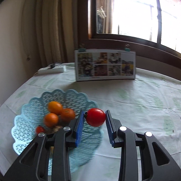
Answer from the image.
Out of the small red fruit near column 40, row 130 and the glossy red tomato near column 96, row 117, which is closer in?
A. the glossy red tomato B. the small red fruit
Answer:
A
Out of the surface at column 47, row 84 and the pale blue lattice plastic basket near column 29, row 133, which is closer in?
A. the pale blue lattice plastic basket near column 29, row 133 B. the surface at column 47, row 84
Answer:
A
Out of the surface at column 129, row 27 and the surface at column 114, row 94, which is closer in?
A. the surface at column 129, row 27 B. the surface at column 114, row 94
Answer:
B
